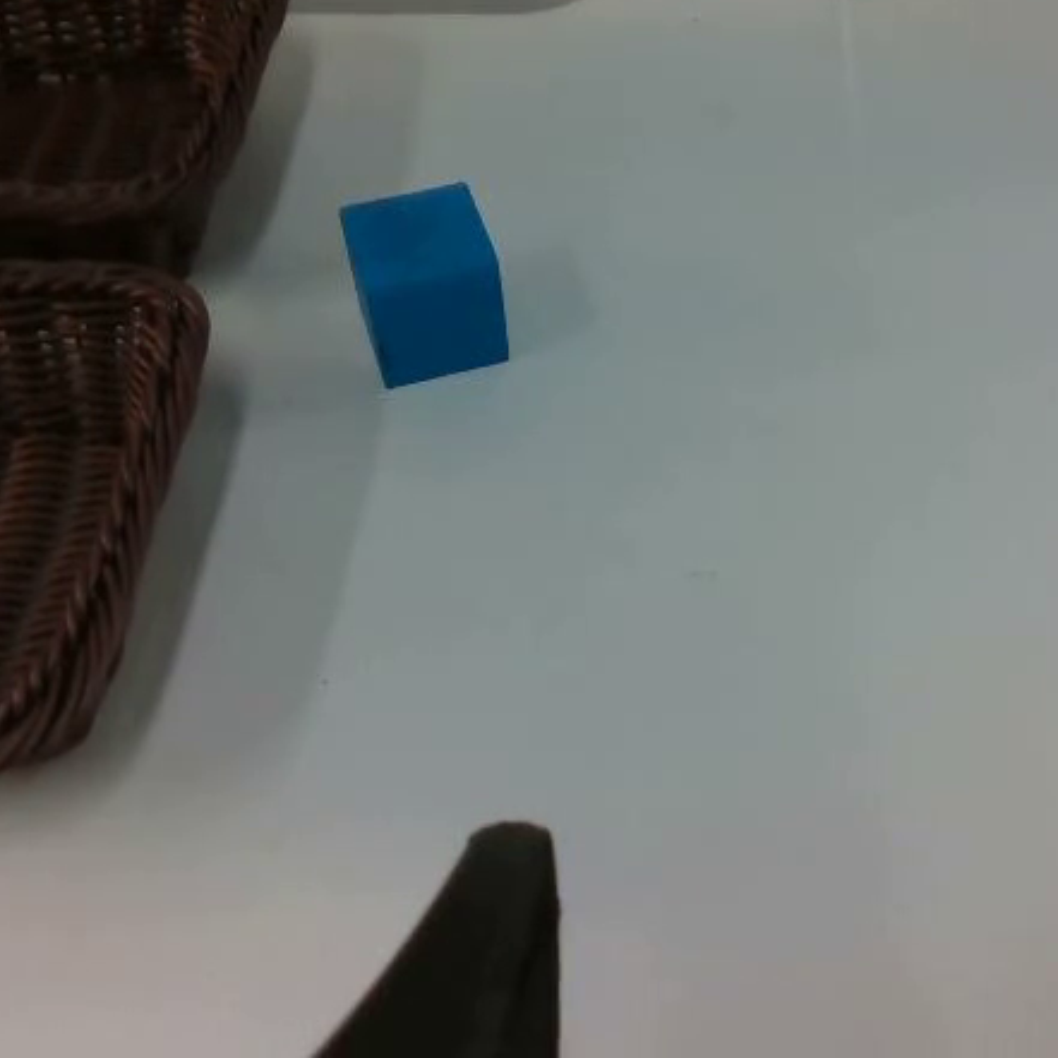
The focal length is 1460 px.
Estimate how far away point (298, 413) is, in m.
0.54
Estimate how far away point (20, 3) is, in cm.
64.3
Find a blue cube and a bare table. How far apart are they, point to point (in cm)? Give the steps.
Blue cube: pixel (425, 284), depth: about 51.4 cm
Bare table: pixel (934, 505), depth: about 50.3 cm
Offset in the image plane: about 19.3 cm
Depth offset = 51.4 - 50.3 = 1.1 cm
Straight-line distance = sqrt(offset in the image plane^2 + depth offset^2) = sqrt(19.3^2 + 1.1^2) = 19.3 cm
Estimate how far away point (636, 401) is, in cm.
53.9
